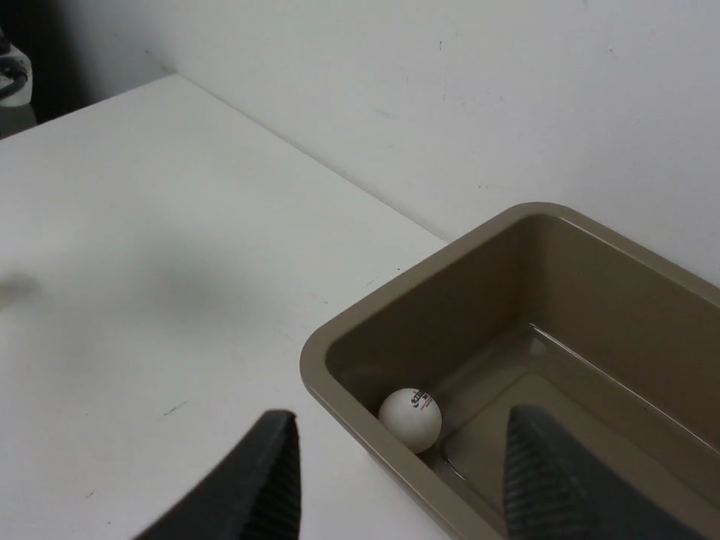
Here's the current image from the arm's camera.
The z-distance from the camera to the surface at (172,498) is 0.41 meters.
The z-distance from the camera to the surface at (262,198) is 0.63 meters.
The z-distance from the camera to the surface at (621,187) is 0.43 meters.
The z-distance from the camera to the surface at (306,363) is 0.37 meters.
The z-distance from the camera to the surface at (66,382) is 0.48 meters.
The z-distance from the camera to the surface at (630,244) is 0.43 meters.
